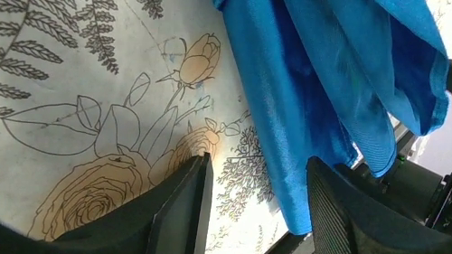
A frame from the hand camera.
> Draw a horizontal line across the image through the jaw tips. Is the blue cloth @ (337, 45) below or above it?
Above
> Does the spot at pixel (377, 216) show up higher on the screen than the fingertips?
No
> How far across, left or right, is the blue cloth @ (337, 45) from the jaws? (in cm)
Right: 3.3 centimeters
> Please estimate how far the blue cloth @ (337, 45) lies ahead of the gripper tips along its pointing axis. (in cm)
4.1 centimeters
